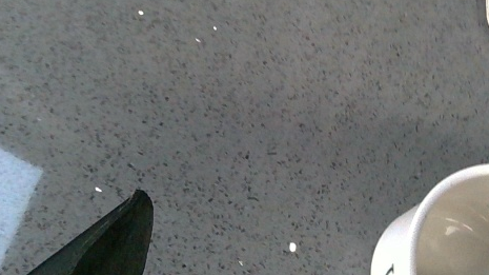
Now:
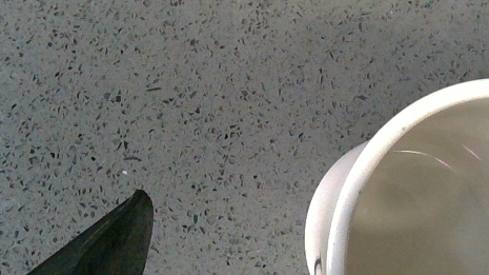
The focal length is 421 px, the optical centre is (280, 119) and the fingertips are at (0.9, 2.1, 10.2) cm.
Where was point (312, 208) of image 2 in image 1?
[378, 249]
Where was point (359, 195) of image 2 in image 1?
[418, 235]
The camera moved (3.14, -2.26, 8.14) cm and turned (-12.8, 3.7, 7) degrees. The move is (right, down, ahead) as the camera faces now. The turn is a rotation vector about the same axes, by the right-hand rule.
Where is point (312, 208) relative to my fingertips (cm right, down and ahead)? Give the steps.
Same point in image 1: (378, 249)
Lens distortion: small
Without the rotation = (378, 249) rotated by (12.8, -3.7, -7) degrees = (355, 140)
Shift in y = 140 - 208 = -68 px
Pixels from centre = 140 - 119 = 21 px
Depth = (focal length · move down - pixels from centre · move ahead) / shift = (421 · (-2.26) - 21 · 8.14) / (-68) = (-951.46 - 170.94) / (-68) = -1122.4 / (-68) = 16.5 cm
Right of the camera = (x - centre x) · depth / focal length = (312 - 280) · 16.5 / 421 = 1.3 cm
Down from the camera = (y - centre y) · depth / focal length = (208 - 119) · 16.5 / 421 = 3.5 cm
Offset = (right, down, depth) - fingertips = (1.3, 3.5, 16.5) - (0.9, 2.1, 10.2) = (0.4, 1.4, 6.3) cm
Between the fingers? no
